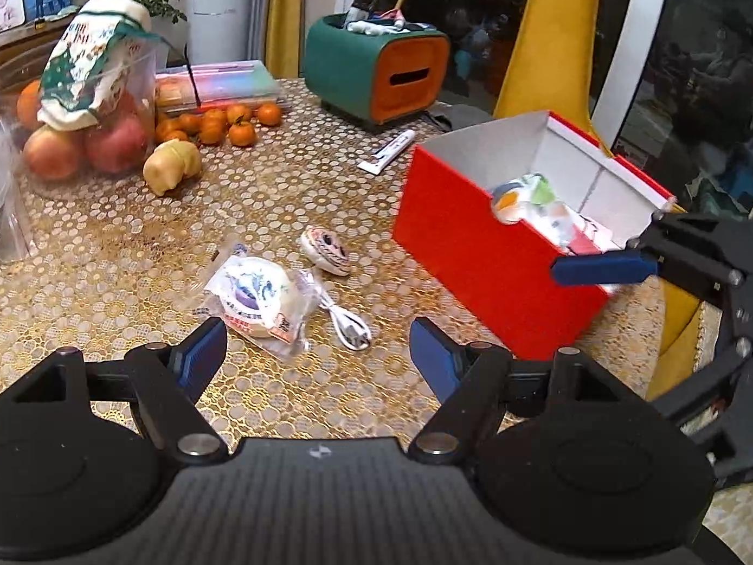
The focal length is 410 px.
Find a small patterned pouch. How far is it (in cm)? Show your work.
Location: (326, 250)
Edges: (305, 229), (348, 275)
Size in pixels = sqrt((348 - 305)^2 + (275 - 229)^2) = 63 px
True size ≈ 5.6 cm
Depth = focal length * true size / size in pixels = 410 * 5.6 / 63 = 36.4 cm
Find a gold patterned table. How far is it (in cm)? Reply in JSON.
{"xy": [107, 257], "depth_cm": 35.4}
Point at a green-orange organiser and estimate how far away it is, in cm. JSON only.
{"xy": [378, 75], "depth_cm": 50.3}
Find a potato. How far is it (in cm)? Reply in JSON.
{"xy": [172, 165], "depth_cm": 40.9}
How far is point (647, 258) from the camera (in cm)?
15.2
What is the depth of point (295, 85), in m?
0.696
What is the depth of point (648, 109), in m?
1.080
